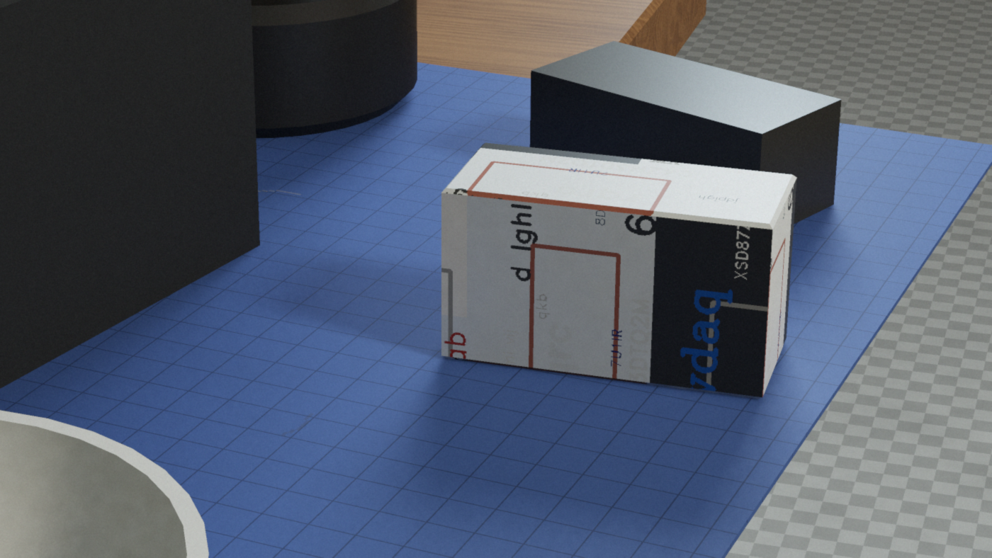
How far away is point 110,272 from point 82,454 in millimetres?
121

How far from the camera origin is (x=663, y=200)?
0.43m

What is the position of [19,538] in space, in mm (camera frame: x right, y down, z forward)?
(-75, 41, 352)

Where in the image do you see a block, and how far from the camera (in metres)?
(686, 117), 0.514 metres

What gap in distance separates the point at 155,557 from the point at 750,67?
2772mm

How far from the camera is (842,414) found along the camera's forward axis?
2096 millimetres

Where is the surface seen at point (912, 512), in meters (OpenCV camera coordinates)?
(0.357, 0.200, 1.926)

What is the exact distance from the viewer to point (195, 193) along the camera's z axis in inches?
19.02

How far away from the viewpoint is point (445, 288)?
1.468 ft

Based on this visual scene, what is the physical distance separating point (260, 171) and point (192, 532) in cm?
24.1

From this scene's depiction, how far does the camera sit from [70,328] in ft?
1.49

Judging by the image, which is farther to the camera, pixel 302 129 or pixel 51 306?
pixel 302 129

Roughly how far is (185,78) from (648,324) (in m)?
0.11

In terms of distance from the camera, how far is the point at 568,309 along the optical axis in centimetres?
44.2

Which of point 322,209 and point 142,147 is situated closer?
point 142,147

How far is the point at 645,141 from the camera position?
1.722ft

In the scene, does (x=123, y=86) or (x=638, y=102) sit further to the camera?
(x=638, y=102)

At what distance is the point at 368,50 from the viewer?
57.4 cm
